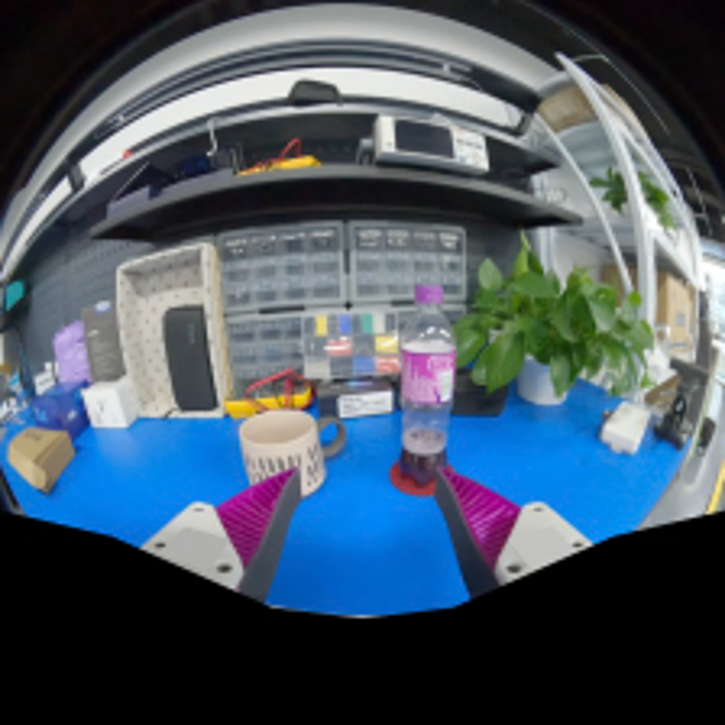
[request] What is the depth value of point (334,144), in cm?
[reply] Roughly 59.6cm
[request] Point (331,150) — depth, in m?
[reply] Roughly 0.626m
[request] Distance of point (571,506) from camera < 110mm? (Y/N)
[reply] N
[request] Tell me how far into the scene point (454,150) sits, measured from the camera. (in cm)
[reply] Roughly 37.5cm
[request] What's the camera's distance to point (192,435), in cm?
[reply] Roughly 44.9cm
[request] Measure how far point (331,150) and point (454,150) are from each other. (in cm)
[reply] Roughly 41.7cm
